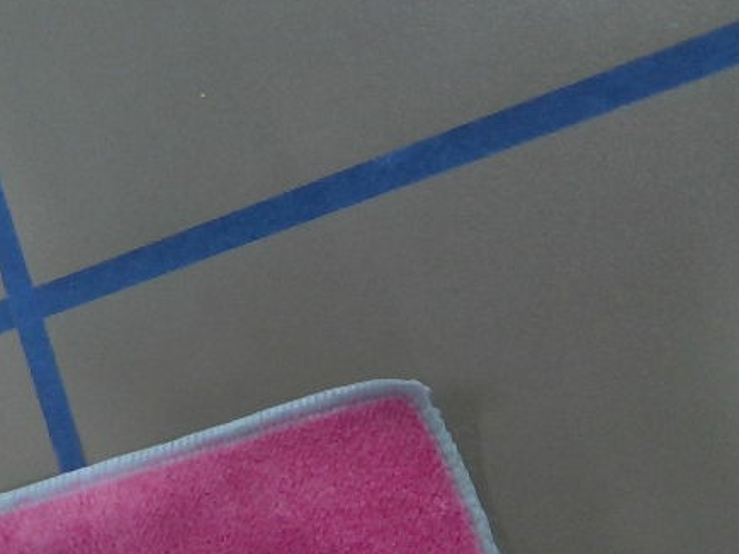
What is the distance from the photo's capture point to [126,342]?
0.238 metres

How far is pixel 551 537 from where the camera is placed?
0.212m

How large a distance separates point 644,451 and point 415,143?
0.102 meters

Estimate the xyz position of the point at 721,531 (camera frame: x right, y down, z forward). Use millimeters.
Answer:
(90, 65, 203)

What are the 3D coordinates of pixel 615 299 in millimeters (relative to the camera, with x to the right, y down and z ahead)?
(64, 6, 206)

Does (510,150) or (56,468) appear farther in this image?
(56,468)

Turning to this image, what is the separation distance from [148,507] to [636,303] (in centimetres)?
15.5

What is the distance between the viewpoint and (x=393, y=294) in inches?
8.62

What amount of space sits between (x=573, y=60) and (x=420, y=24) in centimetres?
4.2

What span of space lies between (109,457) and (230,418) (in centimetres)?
4.3

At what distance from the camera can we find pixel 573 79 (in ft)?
0.674

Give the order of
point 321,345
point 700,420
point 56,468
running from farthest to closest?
point 56,468 > point 321,345 > point 700,420

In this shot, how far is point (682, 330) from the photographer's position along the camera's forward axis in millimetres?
203

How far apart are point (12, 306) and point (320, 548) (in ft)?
0.402

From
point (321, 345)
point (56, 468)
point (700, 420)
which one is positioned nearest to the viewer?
point (700, 420)

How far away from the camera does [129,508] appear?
23.9 cm

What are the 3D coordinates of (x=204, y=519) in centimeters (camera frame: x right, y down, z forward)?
(-5.0, 7.3, 23.4)

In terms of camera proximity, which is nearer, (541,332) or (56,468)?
(541,332)

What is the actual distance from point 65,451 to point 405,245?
126 millimetres

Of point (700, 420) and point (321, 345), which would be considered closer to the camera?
point (700, 420)

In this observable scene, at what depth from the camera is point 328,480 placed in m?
0.224

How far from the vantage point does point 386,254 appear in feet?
0.718

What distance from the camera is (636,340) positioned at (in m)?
0.205
